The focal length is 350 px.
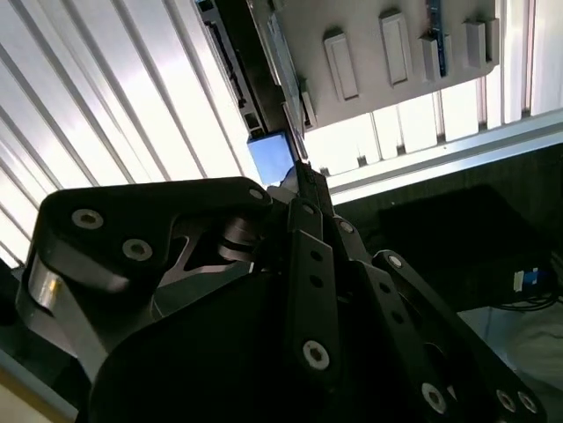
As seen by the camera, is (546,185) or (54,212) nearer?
(54,212)

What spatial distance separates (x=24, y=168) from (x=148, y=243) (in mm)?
377

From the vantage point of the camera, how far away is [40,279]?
0.262 feet

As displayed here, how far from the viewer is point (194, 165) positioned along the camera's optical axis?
36.2 centimetres

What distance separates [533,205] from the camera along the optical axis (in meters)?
1.28

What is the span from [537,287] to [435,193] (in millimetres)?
432

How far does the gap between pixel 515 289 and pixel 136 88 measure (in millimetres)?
1141

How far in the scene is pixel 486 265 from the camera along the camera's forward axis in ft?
3.22

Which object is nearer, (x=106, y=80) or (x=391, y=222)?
(x=106, y=80)

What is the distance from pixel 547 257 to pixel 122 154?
109.1cm

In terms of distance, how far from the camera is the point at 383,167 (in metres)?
0.36

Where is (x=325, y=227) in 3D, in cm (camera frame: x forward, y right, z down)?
(12.9, 1.7, 0.7)

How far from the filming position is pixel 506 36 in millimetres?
290

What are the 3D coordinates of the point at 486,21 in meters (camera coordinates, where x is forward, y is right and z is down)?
(0.260, 0.156, -0.141)

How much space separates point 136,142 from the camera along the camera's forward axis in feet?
1.14

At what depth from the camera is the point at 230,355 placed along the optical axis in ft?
0.22

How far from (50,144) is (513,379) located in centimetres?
40.8

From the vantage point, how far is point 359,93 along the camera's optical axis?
308 millimetres

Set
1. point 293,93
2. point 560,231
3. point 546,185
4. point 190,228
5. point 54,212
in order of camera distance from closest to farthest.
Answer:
point 54,212 < point 190,228 < point 293,93 < point 546,185 < point 560,231

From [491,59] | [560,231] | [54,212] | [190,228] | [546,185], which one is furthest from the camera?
[560,231]

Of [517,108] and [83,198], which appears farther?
[517,108]

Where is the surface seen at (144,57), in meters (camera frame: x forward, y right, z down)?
(0.305, -0.120, -0.133)

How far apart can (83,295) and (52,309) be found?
0.59 inches
